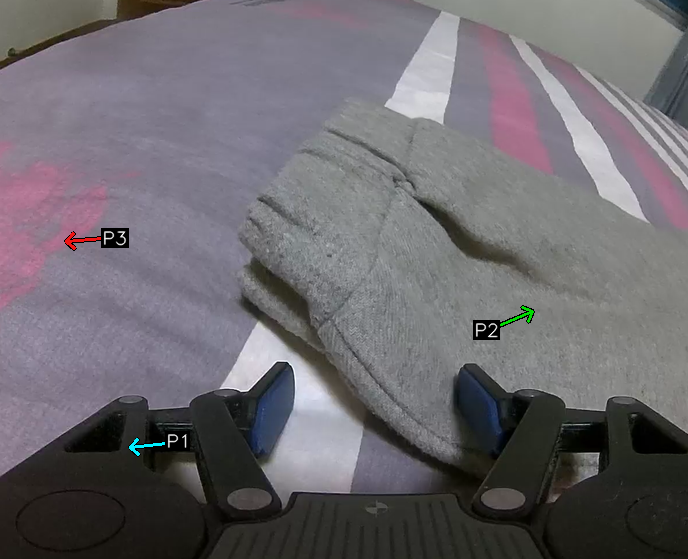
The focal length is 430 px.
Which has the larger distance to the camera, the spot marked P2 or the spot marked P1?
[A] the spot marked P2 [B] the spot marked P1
[A]
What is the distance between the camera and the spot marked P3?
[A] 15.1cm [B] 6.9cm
[A]
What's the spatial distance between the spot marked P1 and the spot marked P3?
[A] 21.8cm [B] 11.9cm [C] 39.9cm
[B]
